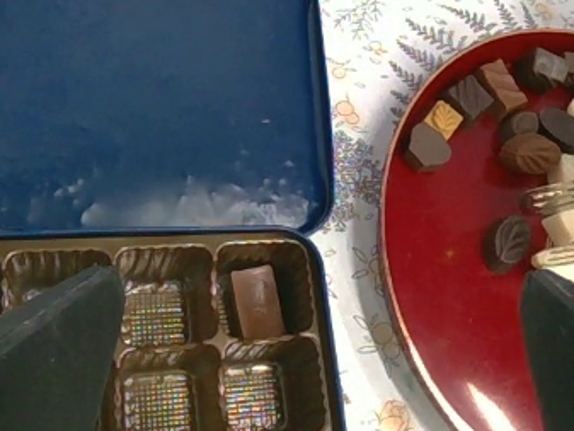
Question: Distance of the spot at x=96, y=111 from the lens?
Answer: 0.385 metres

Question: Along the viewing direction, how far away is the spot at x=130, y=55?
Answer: 0.401 metres

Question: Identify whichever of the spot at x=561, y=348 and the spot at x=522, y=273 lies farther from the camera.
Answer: The spot at x=522, y=273

